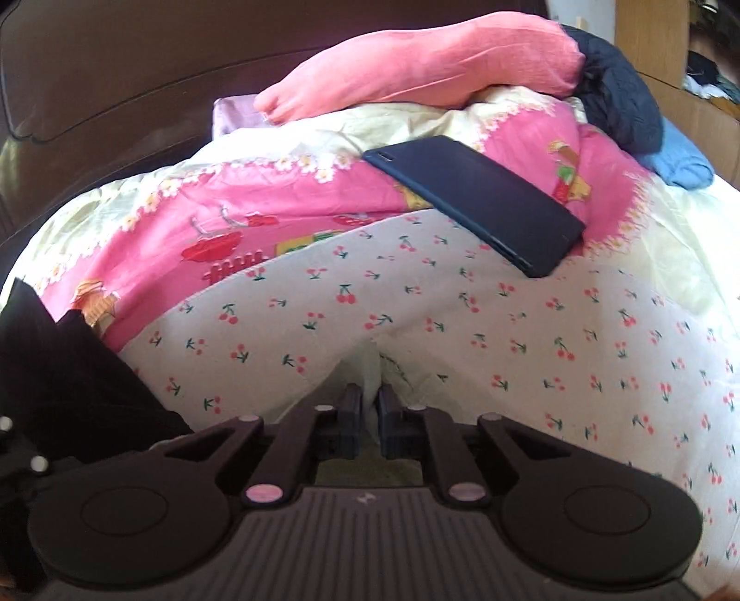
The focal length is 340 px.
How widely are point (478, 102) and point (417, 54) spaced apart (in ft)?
0.581

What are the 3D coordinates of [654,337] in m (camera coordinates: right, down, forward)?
(0.221, 0.021, 0.192)

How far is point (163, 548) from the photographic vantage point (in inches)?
1.45

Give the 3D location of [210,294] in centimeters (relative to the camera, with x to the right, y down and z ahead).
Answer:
(-10.6, -1.1, 22.1)

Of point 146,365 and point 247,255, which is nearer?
point 146,365

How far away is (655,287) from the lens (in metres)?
0.222

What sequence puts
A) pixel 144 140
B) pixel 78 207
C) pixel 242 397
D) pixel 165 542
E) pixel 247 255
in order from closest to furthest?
pixel 165 542, pixel 242 397, pixel 247 255, pixel 78 207, pixel 144 140

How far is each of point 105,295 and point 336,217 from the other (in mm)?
221

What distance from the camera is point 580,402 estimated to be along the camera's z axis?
0.170m

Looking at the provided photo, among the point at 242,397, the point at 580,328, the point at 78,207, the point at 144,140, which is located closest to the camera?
the point at 242,397

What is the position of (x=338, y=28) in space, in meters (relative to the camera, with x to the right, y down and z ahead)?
(-0.046, -0.518, 0.473)

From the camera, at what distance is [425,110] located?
43.0 cm

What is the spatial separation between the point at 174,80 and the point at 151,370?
48.3cm

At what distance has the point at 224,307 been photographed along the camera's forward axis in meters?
0.214

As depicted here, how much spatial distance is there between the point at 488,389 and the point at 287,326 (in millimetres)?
123

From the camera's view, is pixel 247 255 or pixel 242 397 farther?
pixel 247 255

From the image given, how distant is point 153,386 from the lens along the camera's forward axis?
178 mm

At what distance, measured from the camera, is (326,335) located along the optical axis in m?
0.201

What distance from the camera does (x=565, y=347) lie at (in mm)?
199

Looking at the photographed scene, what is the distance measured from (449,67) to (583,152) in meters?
0.233

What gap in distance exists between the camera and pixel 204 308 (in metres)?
0.213

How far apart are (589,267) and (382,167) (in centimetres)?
23.5

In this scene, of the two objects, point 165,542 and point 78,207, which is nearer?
point 165,542
